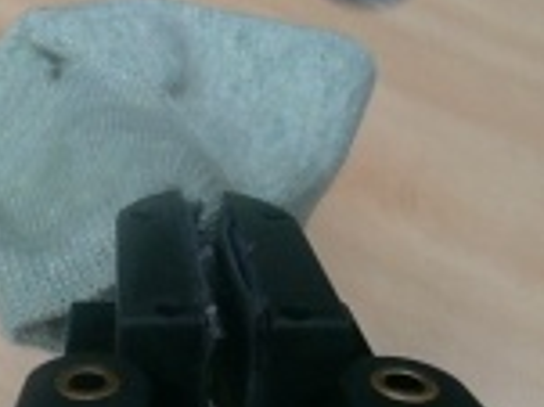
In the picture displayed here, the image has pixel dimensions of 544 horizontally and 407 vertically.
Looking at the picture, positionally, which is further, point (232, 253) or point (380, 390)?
point (232, 253)

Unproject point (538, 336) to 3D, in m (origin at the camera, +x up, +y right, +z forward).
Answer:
(-0.043, 0.084, 0.273)

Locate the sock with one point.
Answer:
(153,145)

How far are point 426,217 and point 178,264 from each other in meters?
0.212

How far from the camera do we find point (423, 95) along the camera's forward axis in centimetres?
32.4

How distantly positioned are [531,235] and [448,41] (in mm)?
93

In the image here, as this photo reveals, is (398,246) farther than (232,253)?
Yes

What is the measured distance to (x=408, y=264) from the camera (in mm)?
279

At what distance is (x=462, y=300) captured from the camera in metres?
0.275

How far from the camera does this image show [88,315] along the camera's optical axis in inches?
3.58

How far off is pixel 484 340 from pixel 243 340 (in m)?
0.200

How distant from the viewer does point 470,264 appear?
11.16 inches

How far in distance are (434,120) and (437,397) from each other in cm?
25.4

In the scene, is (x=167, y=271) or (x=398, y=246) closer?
(x=167, y=271)

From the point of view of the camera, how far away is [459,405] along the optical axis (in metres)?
0.072

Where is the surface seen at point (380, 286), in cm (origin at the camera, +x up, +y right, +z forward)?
(-2.8, 3.4, 27.3)

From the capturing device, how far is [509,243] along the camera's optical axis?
11.47 inches

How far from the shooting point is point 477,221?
0.294 metres
